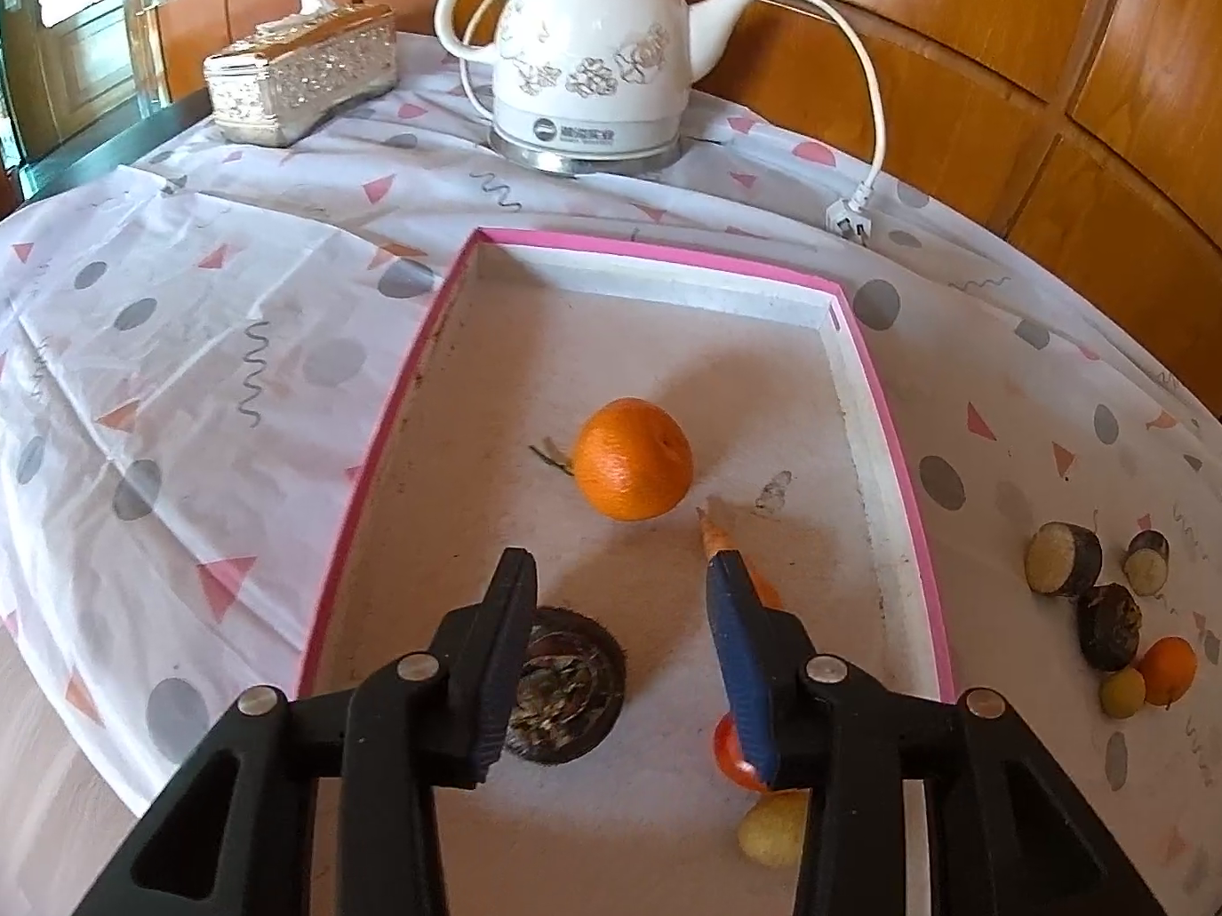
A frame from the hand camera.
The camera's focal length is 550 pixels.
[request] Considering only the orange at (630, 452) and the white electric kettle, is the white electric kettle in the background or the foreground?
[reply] the background
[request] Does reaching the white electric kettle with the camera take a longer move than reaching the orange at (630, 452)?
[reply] yes
